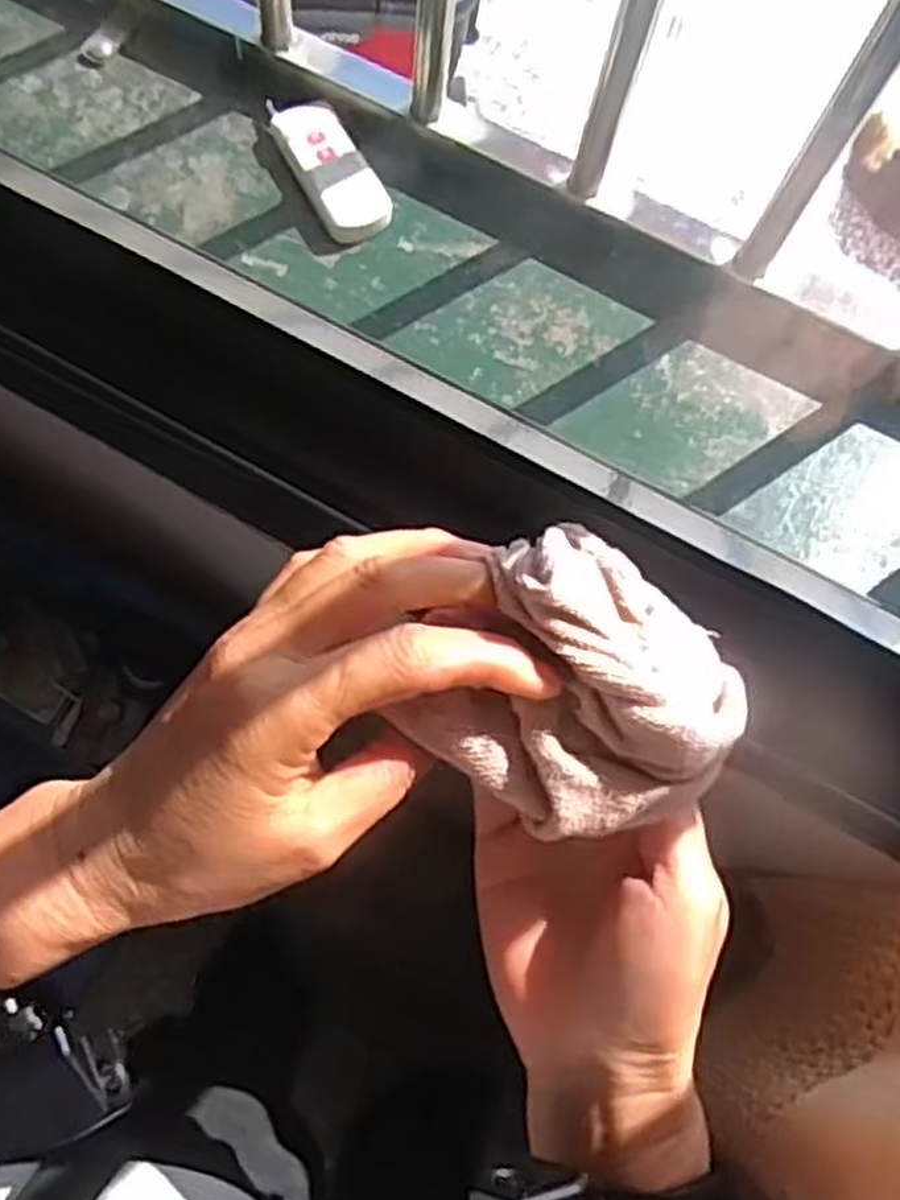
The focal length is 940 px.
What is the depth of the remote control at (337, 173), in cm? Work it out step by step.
Opposite edges: (269, 101), (353, 247)
Physical size across the view ≈ 10.6 cm
Apparent size = √((353 − 269)² + (247 − 101)²) = 168 px
Depth = focal length × physical size ÷ apparent size = 940 × 10.6 ÷ 168 = 59.3 cm
